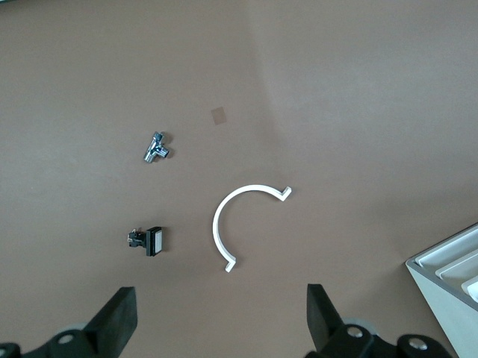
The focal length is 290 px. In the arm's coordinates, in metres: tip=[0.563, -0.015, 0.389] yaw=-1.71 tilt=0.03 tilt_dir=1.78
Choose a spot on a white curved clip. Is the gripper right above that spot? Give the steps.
White curved clip: at (282, 195)
Going straight down, the gripper lands at: (241, 194)
Error right in the image ≈ 0.076 m
Error up in the image ≈ 0.000 m
Image right, in the arm's axes = (cos(yaw), sin(yaw)) = (cos(-1.71), sin(-1.71)) = (-0.139, -0.990)
Image up, in the arm's axes = (-sin(yaw), cos(yaw)) = (0.990, -0.139)
Move = error right × image right + error up × image up = 0.076 × (-0.139, -0.990) + 0.000 × (0.990, -0.139) = (-0.011, -0.075) m
Target = tip + move = (0.563, -0.015) + (-0.011, -0.075) = (0.552, -0.090) m
Length of the move = √((-0.011)² + (-0.075)²) = 0.076 m
Lined up (within 0.02 m)? 0.076 ≥ 0.02, so no
